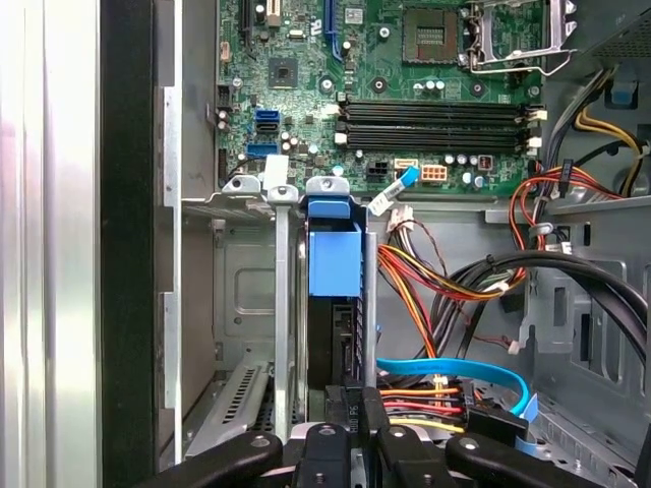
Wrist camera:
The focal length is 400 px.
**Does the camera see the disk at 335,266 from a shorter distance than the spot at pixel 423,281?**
yes

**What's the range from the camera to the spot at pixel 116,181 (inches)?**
The camera is 5.6 inches from the spot at pixel 116,181.

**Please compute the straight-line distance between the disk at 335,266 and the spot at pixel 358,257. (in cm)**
It comes to 1.0 centimetres.

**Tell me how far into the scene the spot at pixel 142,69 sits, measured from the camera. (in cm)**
That's 14.3 centimetres.

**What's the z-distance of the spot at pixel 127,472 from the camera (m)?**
Roughly 0.146 metres.

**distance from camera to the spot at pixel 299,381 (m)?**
About 0.171 metres.

